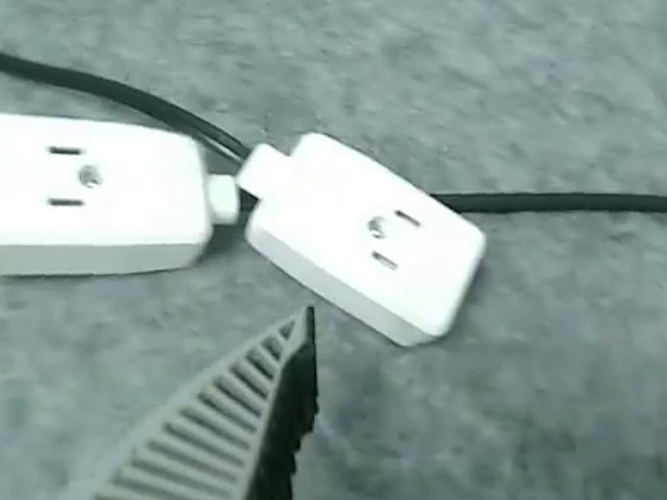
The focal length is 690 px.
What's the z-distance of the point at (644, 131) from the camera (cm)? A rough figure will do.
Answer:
18 cm.
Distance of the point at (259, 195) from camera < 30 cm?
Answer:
Yes.
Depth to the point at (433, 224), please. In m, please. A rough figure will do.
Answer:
0.14 m.
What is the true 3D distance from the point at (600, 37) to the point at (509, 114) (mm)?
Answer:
39 mm.
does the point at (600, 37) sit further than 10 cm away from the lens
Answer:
Yes.
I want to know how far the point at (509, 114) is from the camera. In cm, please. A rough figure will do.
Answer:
17 cm.
